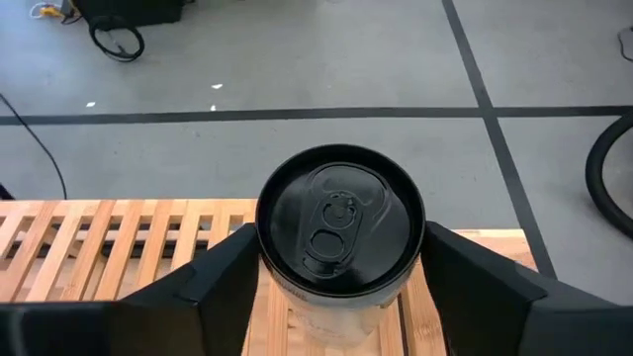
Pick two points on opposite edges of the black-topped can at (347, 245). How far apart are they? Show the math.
True size ≈ 5.6 cm
Endpoints: (263, 190), (403, 282)
Apparent size = √((403 − 263)² + (282 − 190)²) = 168 px
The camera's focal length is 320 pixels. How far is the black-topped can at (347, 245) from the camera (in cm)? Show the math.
Depth = focal length × true size ÷ apparent size = 320 × 5.6 ÷ 168 = 10.7 cm
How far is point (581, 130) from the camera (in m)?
1.689
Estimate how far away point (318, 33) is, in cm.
215.8
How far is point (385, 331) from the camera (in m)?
0.229
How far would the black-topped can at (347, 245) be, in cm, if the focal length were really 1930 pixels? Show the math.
Depth = focal length × true size ÷ apparent size = 1930 × 5.6 ÷ 168 = 64.3 cm
